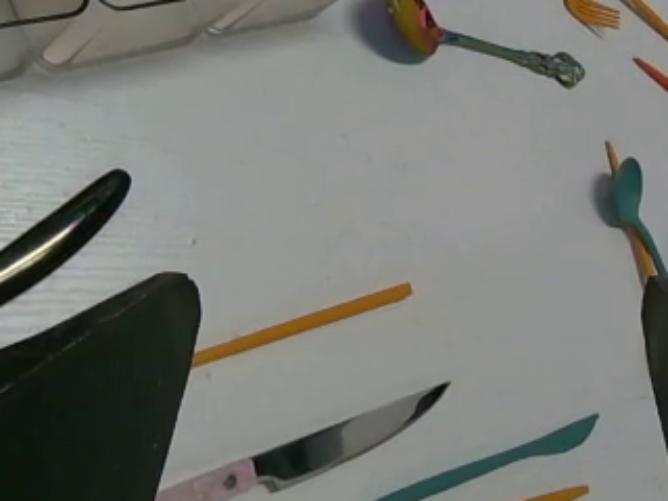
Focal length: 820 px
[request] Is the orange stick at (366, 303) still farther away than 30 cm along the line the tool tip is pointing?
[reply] No
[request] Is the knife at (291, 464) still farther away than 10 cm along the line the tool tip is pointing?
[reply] No
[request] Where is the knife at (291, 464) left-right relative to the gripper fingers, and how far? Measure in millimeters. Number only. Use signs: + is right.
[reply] -61
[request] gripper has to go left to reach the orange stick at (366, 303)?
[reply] Yes
